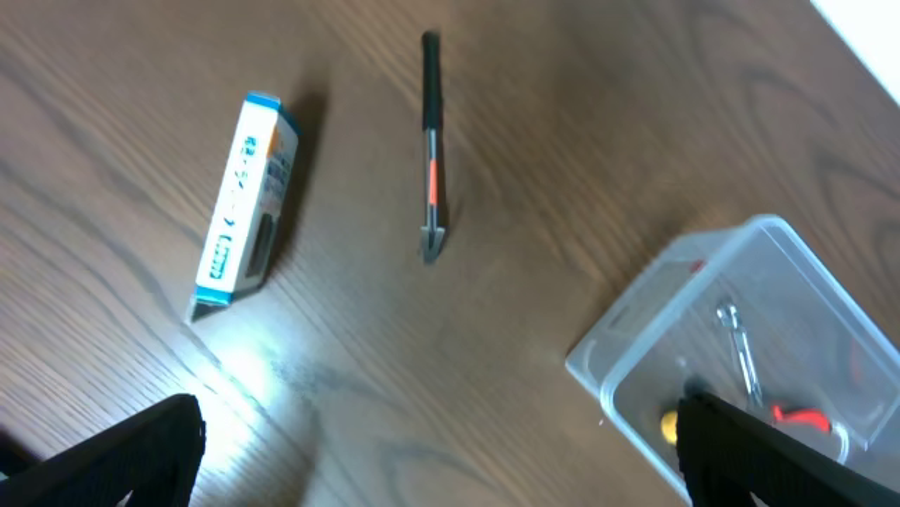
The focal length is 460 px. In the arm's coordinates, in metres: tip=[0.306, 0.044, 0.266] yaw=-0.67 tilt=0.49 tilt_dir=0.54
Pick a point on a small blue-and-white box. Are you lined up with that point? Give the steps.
Small blue-and-white box: at (248, 204)
Where the gripper would land: (388, 294)
Offset right in the image ≈ -0.091 m
Offset up in the image ≈ 0.063 m
Image right, in the arm's axes = (cos(yaw), sin(yaw)) = (cos(-0.67), sin(-0.67)) = (0.784, -0.621)
Image up, in the arm's axes = (-sin(yaw), cos(yaw)) = (0.621, 0.784)
Move = offset right × image right + offset up × image up = -0.091 × (0.784, -0.621) + 0.063 × (0.621, 0.784) = (-0.032, 0.106) m
Goal = tip + move = (0.306, 0.044) + (-0.032, 0.106) = (0.274, 0.150) m
Length of the move = √((-0.032)² + 0.106²) = 0.111 m
Lined up (within 0.02 m)? 0.111 ≥ 0.02, so no
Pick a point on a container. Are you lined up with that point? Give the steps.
Container: at (640, 304)
Where the gripper would land: (388, 294)
Offset right in the image ≈ 0.190 m
Offset up in the image ≈ -0.004 m
Image right, in the arm's axes = (cos(yaw), sin(yaw)) = (cos(-0.67), sin(-0.67)) = (0.784, -0.621)
Image up, in the arm's axes = (-sin(yaw), cos(yaw)) = (0.621, 0.784)
Move = offset right × image right + offset up × image up = 0.190 × (0.784, -0.621) + (-0.004) × (0.621, 0.784) = (0.146, -0.121) m
Goal = tip + move = (0.306, 0.044) + (0.146, -0.121) = (0.452, -0.077) m
Length of the move = √(0.146² + (-0.121)²) = 0.190 m
Lined up (within 0.02 m)? 0.190 ≥ 0.02, so no
